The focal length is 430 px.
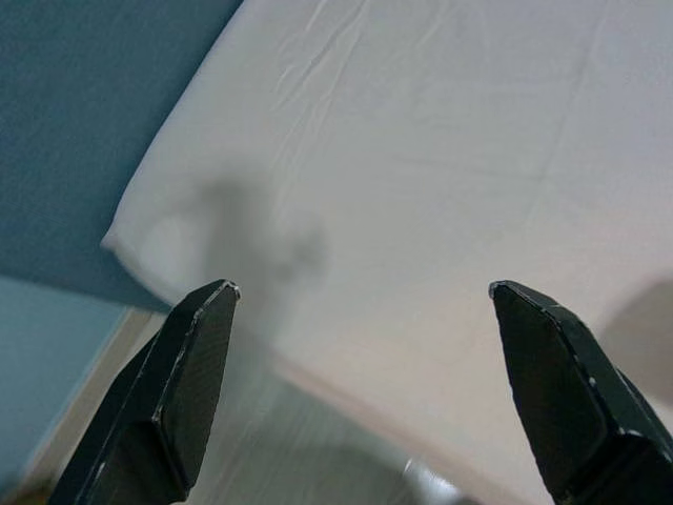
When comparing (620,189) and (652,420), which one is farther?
(620,189)

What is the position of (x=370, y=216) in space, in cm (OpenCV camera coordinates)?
(2.7, -3.0, 37.5)

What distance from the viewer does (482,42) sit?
0.42 m

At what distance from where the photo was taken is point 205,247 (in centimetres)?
40.7

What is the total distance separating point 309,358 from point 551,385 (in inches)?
11.17

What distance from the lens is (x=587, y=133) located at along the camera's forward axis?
0.36m

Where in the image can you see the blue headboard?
(95, 105)

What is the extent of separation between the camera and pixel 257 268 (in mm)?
385

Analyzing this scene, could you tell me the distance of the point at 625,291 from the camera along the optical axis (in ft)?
0.99

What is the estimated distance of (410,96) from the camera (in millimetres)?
415

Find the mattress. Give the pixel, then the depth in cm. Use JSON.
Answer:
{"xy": [442, 158], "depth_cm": 38.1}

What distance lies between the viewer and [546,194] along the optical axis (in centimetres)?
34.7

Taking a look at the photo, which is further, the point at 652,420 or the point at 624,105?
the point at 624,105

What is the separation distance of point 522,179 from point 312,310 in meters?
0.21

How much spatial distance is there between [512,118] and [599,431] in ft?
1.20

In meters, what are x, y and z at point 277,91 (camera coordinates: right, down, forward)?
(-0.066, -0.167, 0.448)

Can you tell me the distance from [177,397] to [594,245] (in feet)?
1.09

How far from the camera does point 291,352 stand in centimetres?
35.9

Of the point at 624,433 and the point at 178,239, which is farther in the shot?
the point at 178,239
